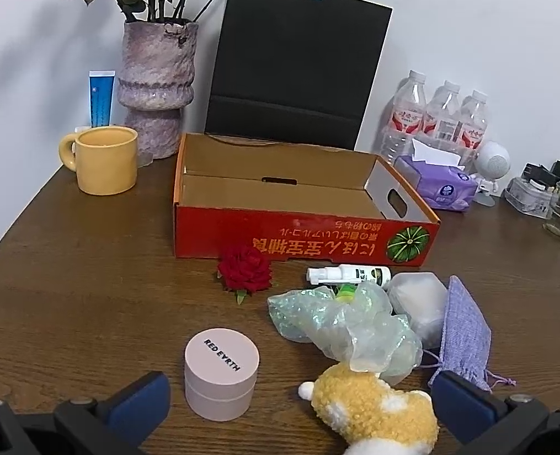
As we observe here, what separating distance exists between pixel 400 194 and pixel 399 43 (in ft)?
1.075

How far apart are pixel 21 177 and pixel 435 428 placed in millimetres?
917

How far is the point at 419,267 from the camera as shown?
1.772 feet

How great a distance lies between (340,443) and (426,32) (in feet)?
2.391

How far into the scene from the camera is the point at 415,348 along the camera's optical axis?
0.954 feet

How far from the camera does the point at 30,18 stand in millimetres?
625

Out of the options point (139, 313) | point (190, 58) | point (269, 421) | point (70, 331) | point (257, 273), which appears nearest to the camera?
point (269, 421)

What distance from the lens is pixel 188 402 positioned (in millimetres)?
295

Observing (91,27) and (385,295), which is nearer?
(385,295)

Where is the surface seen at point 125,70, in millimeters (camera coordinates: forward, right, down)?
(604, -250, -259)

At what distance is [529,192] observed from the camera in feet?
2.669

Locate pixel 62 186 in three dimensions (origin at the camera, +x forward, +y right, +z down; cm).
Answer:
(56.8, -33.1, -7.0)

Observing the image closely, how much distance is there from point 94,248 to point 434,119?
2.103ft

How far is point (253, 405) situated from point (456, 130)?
2.210 feet

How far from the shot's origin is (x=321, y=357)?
0.371 m

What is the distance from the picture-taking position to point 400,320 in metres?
0.299

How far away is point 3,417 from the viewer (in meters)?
0.071

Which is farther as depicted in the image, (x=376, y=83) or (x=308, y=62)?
(x=376, y=83)

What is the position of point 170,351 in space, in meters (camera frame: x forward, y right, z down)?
(0.347, -0.099, 0.108)

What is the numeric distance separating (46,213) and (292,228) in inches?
13.22

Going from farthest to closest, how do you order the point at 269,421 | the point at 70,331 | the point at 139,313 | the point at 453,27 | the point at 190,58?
1. the point at 453,27
2. the point at 190,58
3. the point at 139,313
4. the point at 70,331
5. the point at 269,421

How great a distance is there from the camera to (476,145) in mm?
772
